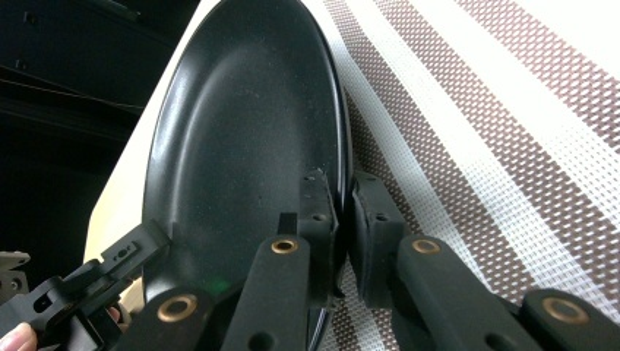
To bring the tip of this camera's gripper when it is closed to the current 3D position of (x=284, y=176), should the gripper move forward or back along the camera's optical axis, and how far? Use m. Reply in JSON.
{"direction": "forward", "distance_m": 0.051}

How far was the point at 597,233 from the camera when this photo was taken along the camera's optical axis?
3.17 inches

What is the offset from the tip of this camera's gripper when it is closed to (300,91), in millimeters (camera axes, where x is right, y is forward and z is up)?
(-13, 40, 47)

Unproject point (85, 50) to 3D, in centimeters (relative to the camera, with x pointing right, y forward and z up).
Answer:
(-101.9, 143.5, 56.8)

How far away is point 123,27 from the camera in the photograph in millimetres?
1465

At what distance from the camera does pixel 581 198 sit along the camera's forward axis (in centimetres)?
8.4

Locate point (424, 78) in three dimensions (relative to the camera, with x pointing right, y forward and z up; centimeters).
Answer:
(4.7, 12.8, 3.9)

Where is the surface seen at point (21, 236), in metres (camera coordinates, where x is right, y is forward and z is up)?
(-1.209, 1.324, -0.256)

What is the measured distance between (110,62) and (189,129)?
1.592 meters

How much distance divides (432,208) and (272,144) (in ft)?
0.304

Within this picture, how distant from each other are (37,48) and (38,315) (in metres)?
1.682

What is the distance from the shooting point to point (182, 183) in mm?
242

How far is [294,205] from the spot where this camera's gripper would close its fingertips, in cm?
4.1

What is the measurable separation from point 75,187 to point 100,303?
1.612 m

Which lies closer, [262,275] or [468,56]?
[262,275]

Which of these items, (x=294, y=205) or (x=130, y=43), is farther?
(x=130, y=43)

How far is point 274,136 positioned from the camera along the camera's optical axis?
174 mm

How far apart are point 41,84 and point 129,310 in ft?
5.074

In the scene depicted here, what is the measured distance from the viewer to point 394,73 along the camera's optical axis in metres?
0.140

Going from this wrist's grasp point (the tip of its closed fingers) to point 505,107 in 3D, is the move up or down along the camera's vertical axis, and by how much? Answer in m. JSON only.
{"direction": "up", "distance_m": 0.029}

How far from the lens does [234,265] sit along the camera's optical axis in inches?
7.07

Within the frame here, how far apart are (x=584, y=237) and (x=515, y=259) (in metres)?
0.017

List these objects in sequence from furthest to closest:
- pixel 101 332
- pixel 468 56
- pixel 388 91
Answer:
1. pixel 101 332
2. pixel 388 91
3. pixel 468 56

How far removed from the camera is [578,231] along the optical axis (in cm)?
8.3

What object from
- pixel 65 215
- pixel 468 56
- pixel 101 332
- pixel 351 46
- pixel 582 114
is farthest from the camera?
pixel 65 215

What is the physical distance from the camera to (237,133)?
20.4 cm

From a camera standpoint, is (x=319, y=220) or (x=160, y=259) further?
(x=160, y=259)
